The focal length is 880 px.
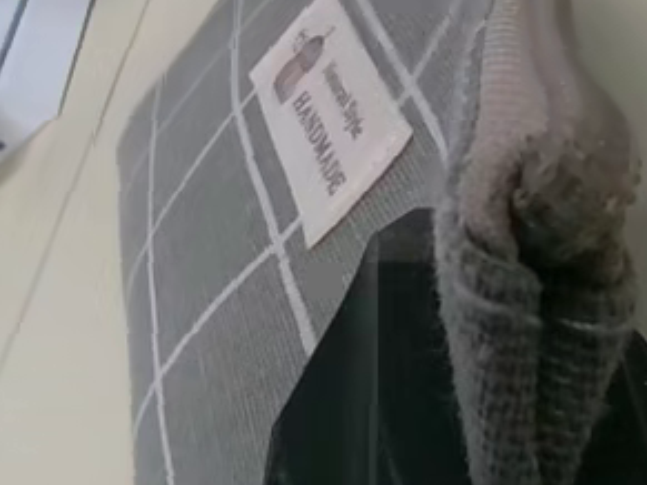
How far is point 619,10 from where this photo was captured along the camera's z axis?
0.131m

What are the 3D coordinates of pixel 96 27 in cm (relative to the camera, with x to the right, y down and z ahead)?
(-9.7, -9.2, 37.6)

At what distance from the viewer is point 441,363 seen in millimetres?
65

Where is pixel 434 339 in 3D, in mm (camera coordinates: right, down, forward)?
(8, 7, 67)

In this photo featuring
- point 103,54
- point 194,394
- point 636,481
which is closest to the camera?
point 636,481

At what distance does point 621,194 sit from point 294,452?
3.0 centimetres

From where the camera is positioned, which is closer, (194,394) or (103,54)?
(194,394)

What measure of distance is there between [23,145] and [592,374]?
0.368m

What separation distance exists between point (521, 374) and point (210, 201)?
0.397 feet

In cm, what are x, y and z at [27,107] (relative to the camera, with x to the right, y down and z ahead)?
(-12.3, -5.7, 37.0)

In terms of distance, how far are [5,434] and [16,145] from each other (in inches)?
6.24

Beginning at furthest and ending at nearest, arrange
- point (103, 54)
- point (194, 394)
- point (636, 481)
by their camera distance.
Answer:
1. point (103, 54)
2. point (194, 394)
3. point (636, 481)

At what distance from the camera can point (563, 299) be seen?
0.062m

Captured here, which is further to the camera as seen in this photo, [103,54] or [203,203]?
[103,54]

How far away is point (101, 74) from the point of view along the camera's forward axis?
34.5 centimetres

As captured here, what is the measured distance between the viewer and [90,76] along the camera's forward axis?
355 mm

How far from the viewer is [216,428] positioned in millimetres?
137

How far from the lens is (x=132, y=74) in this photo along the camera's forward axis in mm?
316

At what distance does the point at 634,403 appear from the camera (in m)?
0.065

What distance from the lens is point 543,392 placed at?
0.202 feet

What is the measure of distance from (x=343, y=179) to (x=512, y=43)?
0.053m

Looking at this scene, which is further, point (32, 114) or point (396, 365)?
point (32, 114)
